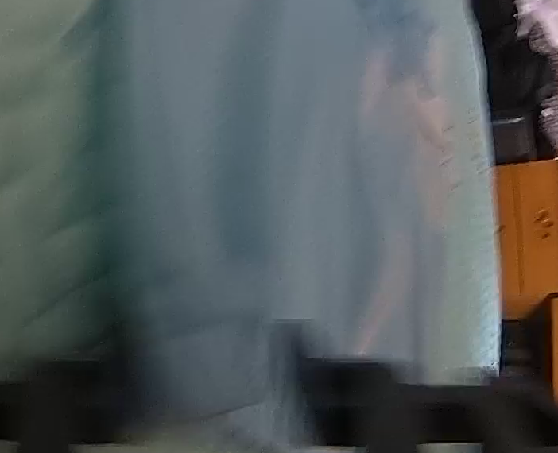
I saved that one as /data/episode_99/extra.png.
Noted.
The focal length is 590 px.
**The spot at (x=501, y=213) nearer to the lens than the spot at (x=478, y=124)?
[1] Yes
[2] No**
2

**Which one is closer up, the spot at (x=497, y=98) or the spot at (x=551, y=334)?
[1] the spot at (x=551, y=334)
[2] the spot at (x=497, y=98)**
1

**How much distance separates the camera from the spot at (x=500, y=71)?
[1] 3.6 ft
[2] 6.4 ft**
2

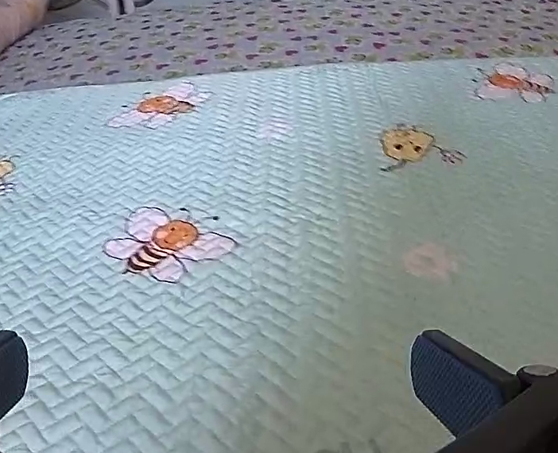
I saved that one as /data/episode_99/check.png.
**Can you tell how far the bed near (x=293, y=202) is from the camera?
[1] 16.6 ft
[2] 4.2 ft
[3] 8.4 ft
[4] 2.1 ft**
4

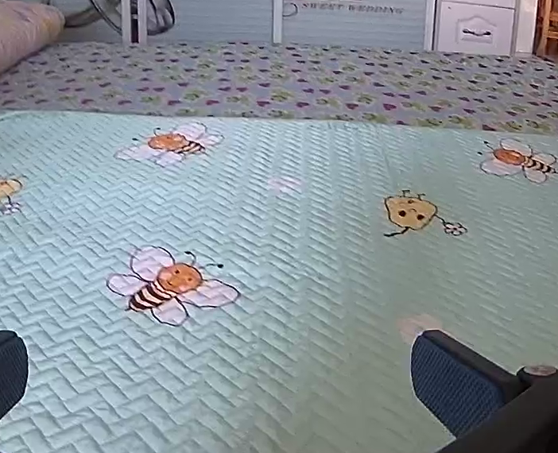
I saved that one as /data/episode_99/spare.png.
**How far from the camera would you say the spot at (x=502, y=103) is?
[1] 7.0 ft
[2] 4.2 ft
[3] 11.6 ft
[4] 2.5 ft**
2

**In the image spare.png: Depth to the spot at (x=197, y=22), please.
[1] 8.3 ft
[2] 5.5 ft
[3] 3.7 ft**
1

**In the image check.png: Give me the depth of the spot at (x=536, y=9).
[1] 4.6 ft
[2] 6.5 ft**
1

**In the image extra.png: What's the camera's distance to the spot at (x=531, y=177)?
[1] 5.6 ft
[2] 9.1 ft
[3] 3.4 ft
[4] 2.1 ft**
1

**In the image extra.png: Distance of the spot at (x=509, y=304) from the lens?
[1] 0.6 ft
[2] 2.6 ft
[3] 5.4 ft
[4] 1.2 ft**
3

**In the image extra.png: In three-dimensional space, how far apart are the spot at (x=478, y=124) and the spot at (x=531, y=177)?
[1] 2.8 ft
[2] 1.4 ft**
1

